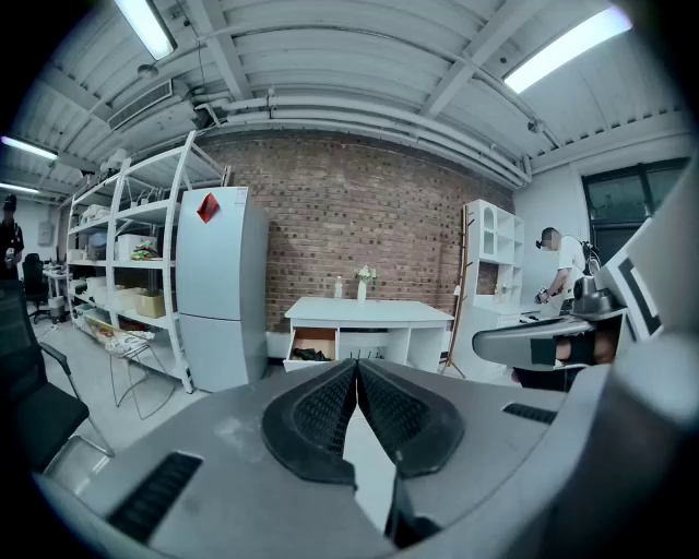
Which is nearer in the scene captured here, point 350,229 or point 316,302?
point 316,302

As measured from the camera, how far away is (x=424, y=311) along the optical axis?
50.28 inches

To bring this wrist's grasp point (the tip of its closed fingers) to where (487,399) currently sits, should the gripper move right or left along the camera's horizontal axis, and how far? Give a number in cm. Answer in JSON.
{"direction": "right", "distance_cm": 4.5}

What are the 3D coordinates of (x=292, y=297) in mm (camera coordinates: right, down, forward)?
(-580, 167, 1508)

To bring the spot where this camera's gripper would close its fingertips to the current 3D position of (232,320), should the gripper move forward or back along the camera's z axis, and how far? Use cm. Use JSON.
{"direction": "forward", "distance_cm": 77.3}

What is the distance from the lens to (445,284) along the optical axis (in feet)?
5.801

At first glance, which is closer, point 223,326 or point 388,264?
point 223,326

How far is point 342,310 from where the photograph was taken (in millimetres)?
1174

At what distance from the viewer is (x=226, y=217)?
0.816 m

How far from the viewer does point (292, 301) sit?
1.511m

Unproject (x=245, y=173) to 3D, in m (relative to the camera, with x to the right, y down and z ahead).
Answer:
(-1.082, -1.073, 1.311)

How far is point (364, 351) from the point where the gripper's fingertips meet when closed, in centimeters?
163.2

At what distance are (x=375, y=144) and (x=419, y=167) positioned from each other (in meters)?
0.566

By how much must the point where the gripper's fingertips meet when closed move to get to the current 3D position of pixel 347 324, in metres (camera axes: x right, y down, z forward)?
(-0.043, 0.237, 0.935)

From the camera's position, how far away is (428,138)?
1366mm

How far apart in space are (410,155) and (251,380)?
2.652 meters

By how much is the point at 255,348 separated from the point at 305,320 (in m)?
0.562

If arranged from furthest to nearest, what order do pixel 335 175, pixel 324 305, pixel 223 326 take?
pixel 335 175, pixel 324 305, pixel 223 326

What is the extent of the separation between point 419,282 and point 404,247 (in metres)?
0.414

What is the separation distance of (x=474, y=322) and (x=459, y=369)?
53.2 cm

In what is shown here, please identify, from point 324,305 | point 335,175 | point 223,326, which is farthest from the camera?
point 335,175

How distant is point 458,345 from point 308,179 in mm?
2345

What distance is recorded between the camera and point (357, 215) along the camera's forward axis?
60.69 inches

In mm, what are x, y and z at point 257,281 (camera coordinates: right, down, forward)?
(-759, 10, 1199)

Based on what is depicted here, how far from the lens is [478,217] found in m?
1.460

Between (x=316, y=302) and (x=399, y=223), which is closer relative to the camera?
(x=316, y=302)

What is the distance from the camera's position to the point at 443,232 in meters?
1.710
